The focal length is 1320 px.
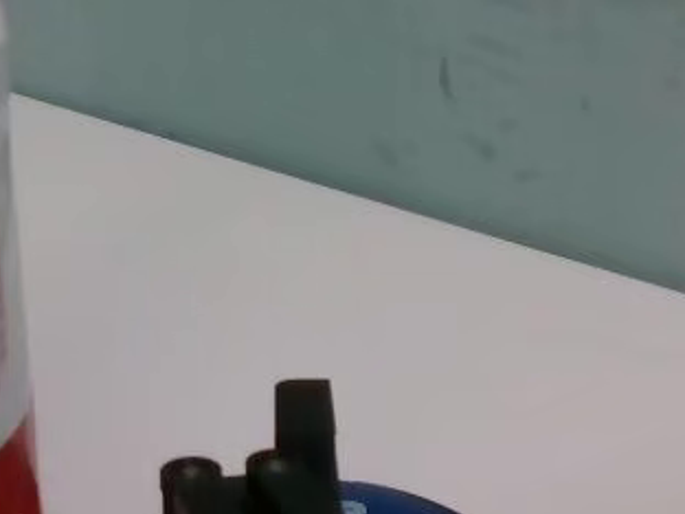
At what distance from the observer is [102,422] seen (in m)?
0.323

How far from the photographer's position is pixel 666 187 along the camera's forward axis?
1.284 feet

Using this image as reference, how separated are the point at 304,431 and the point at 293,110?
0.308m

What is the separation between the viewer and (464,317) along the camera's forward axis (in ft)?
1.241

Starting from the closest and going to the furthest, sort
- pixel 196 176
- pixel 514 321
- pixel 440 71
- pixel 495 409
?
pixel 495 409
pixel 514 321
pixel 440 71
pixel 196 176

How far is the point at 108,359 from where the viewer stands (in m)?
0.350

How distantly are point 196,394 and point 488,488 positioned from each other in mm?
79

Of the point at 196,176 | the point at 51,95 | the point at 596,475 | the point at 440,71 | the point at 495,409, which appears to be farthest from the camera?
the point at 51,95

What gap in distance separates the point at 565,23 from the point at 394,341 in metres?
0.108

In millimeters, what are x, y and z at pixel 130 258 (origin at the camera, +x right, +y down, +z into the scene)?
(-65, 0, 405)

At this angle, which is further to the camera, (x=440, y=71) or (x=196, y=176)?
(x=196, y=176)

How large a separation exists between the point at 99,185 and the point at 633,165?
17.9 cm

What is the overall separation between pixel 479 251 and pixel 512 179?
25mm

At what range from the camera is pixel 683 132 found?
382 mm

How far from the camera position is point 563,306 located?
386 millimetres

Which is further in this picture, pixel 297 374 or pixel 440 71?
pixel 440 71

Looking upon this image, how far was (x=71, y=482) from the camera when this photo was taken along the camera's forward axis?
301 mm

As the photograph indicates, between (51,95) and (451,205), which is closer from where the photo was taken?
(451,205)

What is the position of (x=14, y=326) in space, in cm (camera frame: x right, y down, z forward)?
(-3.9, 0.8, 15.5)

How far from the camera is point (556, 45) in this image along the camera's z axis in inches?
15.57

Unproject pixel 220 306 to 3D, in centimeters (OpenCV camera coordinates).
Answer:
(-3.5, 1.4, 37.9)

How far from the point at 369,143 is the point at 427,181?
0.024 m

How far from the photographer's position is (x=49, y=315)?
1.219 feet
